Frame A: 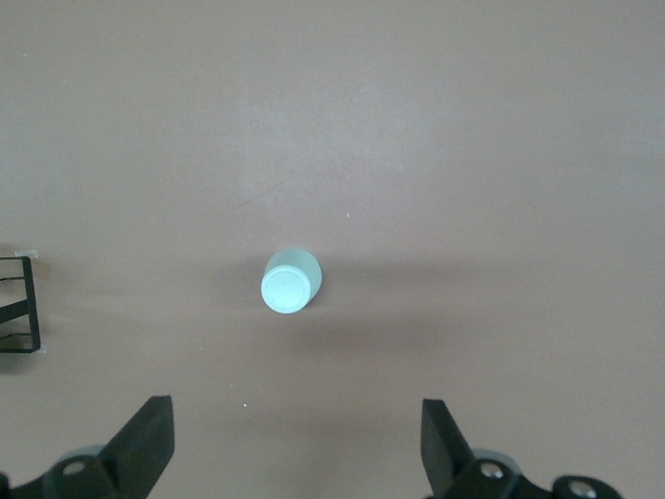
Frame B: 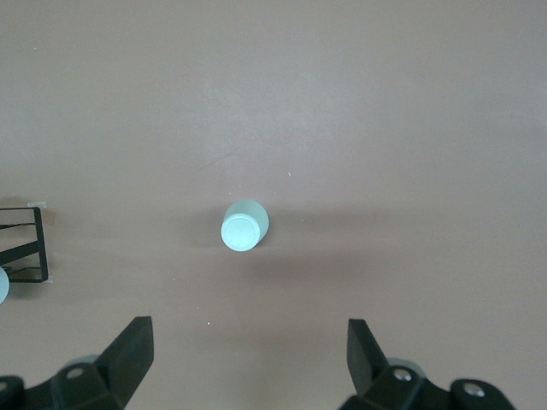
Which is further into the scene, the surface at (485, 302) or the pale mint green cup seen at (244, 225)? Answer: surface at (485, 302)
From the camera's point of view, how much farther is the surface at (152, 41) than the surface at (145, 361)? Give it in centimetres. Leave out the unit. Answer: 37.6
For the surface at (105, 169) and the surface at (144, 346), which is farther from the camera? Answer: surface at (105, 169)
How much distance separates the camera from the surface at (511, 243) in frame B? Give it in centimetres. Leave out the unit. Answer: 55.3
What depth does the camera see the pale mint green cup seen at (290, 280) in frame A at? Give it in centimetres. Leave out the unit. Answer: 47.0
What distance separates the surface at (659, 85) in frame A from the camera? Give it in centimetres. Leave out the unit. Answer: 51.8
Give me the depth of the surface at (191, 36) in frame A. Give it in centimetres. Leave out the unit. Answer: 51.8
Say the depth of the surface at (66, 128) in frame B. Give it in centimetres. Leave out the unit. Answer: 54.0
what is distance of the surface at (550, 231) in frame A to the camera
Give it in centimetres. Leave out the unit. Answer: 54.4
